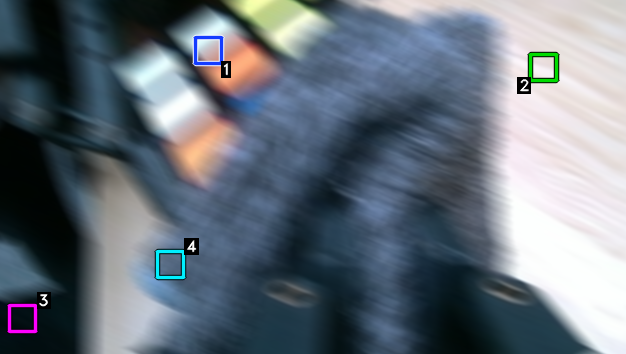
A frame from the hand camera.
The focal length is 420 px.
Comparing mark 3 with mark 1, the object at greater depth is mark 3.
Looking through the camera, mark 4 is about 8.3 cm away.
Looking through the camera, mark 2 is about 31.9 cm away.
